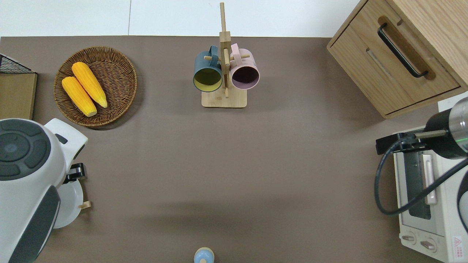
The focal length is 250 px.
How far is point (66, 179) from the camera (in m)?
0.514
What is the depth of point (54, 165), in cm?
29.6
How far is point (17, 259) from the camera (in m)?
0.272
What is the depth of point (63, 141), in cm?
41.2
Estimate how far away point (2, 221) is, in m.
0.260
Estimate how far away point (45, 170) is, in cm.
27.7
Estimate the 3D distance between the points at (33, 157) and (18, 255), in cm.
10.6
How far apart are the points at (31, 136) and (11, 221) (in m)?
0.090
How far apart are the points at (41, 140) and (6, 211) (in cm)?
7.7
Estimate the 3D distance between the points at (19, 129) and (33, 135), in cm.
1.3
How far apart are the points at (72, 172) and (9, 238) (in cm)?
24.3
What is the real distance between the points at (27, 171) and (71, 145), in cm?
16.5
